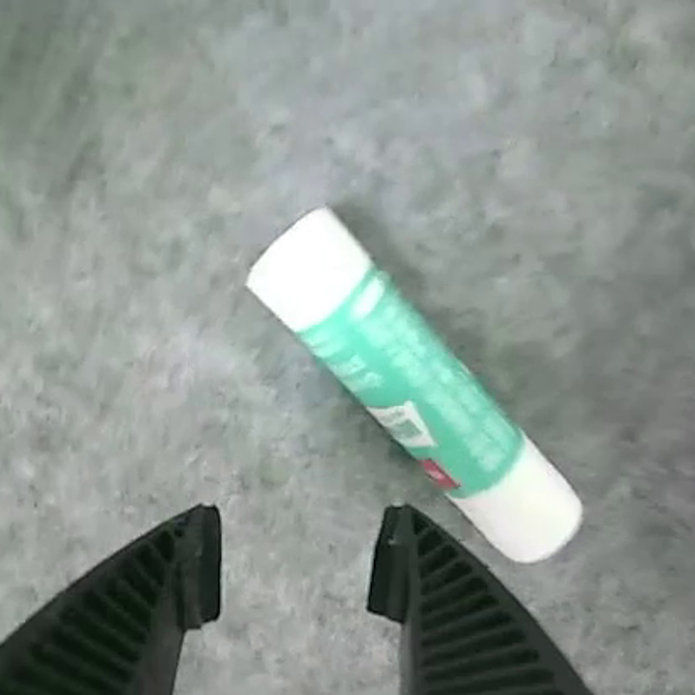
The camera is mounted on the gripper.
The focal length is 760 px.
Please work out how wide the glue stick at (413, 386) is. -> 0.8 in
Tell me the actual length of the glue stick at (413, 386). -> 3.4 in
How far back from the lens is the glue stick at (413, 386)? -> 5.7 in
